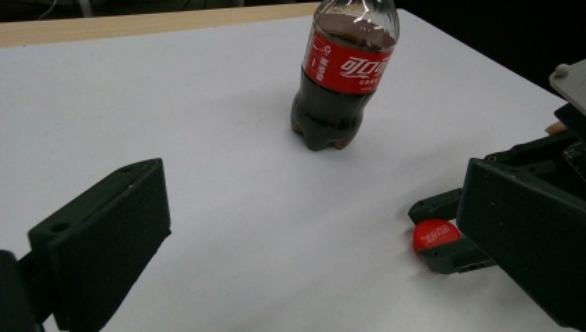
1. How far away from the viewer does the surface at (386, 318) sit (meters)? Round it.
Around 0.18 meters.
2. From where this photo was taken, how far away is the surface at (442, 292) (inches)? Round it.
It's about 8 inches away.
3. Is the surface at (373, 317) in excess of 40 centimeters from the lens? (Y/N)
N
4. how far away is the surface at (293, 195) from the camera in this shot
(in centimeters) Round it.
The camera is 23 centimeters from the surface at (293, 195).
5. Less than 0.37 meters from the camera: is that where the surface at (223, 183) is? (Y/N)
Y
